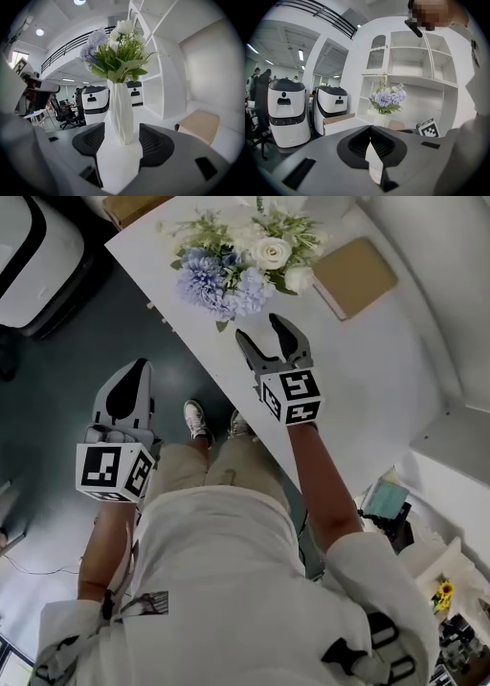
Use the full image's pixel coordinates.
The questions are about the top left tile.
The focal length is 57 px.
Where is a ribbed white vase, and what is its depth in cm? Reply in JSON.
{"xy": [121, 113], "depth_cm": 16.5}
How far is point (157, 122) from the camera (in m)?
0.284
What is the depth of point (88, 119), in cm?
100.5
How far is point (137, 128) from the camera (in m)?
0.279
